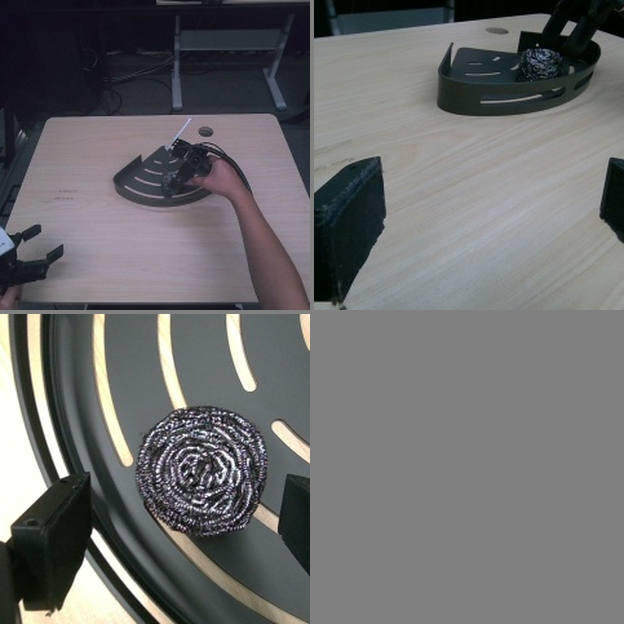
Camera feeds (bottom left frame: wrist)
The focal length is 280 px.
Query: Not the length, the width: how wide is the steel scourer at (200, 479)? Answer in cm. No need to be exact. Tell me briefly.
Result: A grasp on the steel scourer at (200, 479) requires a jaw opening of about 5 cm.
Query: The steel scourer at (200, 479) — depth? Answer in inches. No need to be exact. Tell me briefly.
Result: In this image, the depth of the steel scourer at (200, 479) is roughly 5 in.
